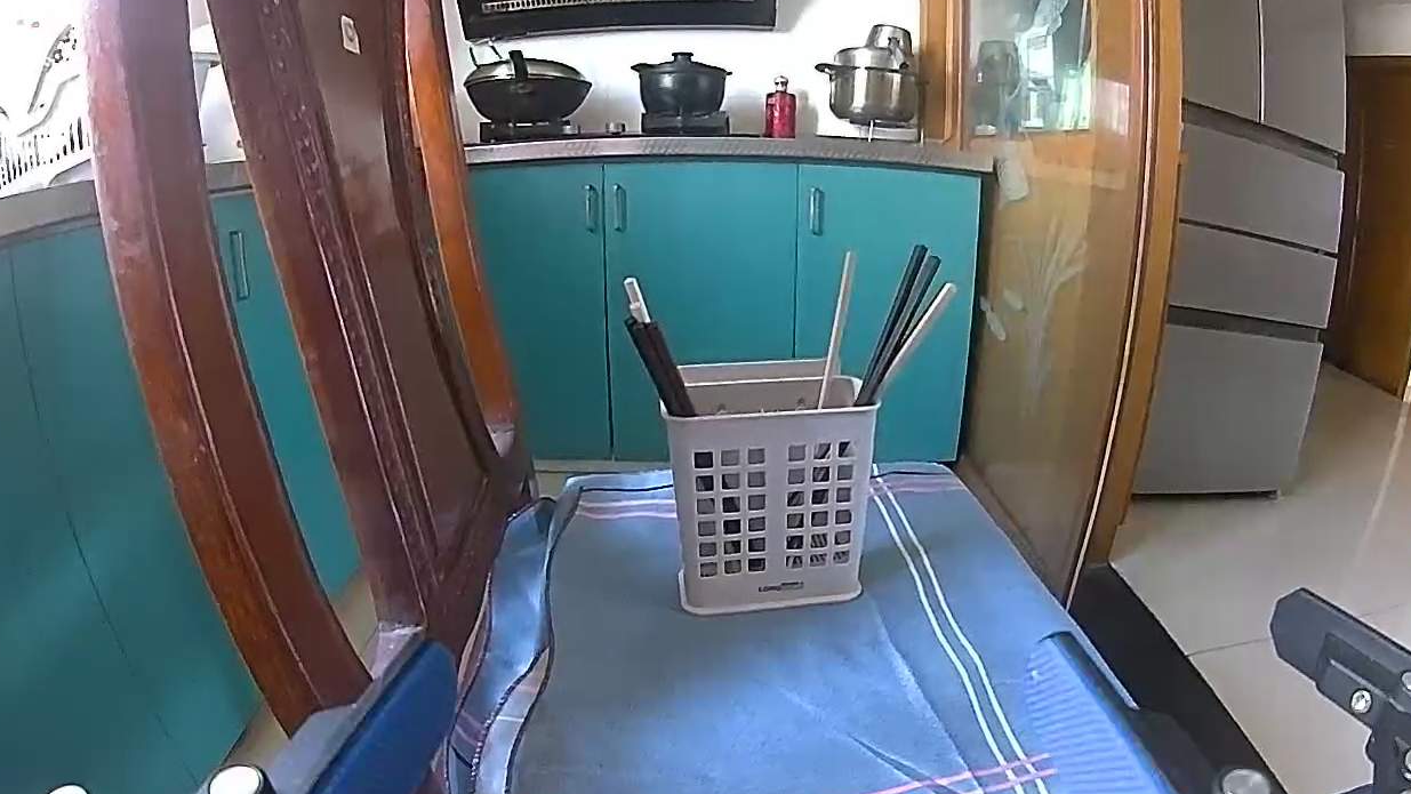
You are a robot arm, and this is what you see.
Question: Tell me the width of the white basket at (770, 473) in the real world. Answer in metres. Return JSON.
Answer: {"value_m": 0.135}

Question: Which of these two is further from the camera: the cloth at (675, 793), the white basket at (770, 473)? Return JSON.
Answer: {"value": "white basket"}

